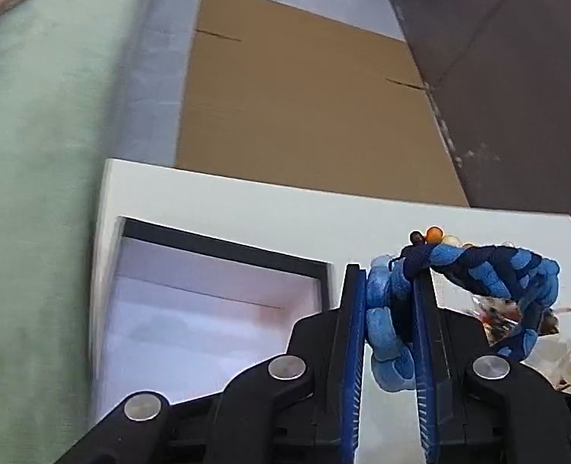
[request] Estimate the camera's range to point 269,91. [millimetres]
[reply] Somewhere near 1057 mm.
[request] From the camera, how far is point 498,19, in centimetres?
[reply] The camera is 101.5 cm from point 498,19.
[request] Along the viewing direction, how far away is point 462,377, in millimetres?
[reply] Somewhere near 80 mm.
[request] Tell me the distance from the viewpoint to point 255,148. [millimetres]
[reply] Around 955 mm.
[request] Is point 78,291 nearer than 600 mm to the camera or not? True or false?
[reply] True.
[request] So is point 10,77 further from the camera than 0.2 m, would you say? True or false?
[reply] True.
